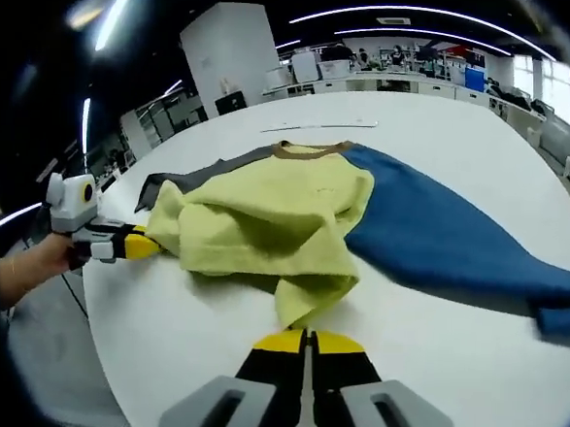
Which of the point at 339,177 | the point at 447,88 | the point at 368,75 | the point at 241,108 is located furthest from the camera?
the point at 241,108

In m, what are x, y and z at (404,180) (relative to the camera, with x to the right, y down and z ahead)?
(0.129, -0.039, 0.196)

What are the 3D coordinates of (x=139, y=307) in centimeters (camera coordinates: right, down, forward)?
(-17.1, 10.0, 17.3)

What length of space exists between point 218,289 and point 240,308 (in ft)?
0.100

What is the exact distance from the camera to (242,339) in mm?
122

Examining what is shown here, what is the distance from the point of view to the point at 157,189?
395mm

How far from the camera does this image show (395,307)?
108 millimetres

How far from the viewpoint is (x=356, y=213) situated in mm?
174

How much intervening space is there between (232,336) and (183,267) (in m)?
0.070

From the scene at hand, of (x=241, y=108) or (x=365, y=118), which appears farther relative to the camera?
(x=241, y=108)

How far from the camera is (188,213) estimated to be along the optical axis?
17.5 centimetres

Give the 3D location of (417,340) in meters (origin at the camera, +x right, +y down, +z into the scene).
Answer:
(0.077, 0.074, 0.085)

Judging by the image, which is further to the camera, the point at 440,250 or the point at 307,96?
the point at 307,96

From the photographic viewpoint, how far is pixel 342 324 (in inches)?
4.40

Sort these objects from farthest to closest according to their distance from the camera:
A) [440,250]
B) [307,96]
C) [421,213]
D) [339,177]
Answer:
1. [307,96]
2. [339,177]
3. [421,213]
4. [440,250]

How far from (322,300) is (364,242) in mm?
63

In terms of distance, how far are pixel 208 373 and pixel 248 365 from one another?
0.248ft

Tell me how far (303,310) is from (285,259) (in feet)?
0.117

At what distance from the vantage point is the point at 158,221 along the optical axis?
0.218 metres

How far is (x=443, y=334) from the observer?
8.0cm

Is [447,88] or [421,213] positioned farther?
[447,88]

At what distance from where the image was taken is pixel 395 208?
17.0cm

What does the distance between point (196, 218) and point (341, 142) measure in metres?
0.267
